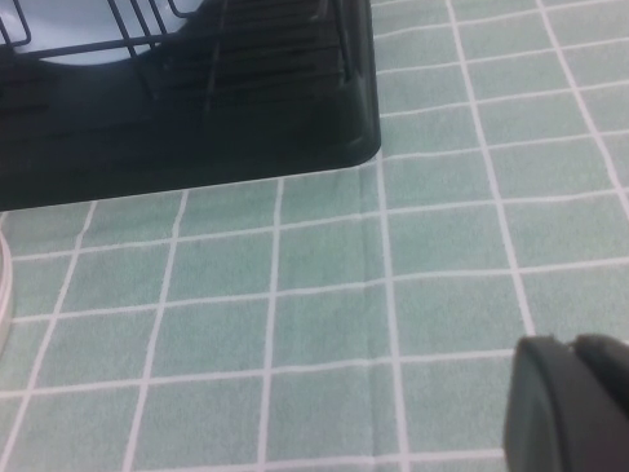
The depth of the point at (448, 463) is 24.1 cm.
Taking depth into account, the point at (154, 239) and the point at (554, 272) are 17.0 cm apart.
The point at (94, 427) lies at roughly 27.4 cm from the camera.
